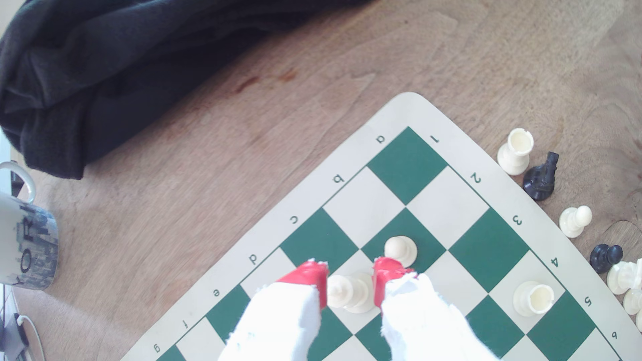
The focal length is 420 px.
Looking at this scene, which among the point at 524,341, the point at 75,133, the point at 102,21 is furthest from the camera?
the point at 75,133

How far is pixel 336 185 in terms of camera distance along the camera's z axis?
26.3 cm

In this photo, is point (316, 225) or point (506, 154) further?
point (316, 225)

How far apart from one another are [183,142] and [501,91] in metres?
0.242

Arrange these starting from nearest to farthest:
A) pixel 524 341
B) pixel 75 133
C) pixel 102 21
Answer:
pixel 524 341 → pixel 102 21 → pixel 75 133

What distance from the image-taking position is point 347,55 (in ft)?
0.950

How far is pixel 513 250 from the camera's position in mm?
224

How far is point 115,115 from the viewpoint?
0.282 meters

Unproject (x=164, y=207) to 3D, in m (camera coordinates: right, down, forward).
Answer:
(-0.134, 0.014, 0.296)

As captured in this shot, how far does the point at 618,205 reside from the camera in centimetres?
21.2

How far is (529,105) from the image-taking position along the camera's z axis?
0.246 m

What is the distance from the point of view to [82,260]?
0.308 m

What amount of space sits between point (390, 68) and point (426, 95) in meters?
0.034

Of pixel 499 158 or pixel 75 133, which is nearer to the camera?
pixel 499 158

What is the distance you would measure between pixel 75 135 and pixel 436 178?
281mm

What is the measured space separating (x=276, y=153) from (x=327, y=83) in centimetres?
6.2

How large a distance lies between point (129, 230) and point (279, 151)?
0.145 meters

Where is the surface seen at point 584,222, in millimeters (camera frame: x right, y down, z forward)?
(140, 19, 192)

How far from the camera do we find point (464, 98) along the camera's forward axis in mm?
258

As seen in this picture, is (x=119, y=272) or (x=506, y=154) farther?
(x=119, y=272)

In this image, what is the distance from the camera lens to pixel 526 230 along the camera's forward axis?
22.5 cm

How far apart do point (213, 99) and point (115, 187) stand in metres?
0.120

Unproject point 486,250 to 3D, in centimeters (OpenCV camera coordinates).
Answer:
(8.8, 3.7, 22.9)
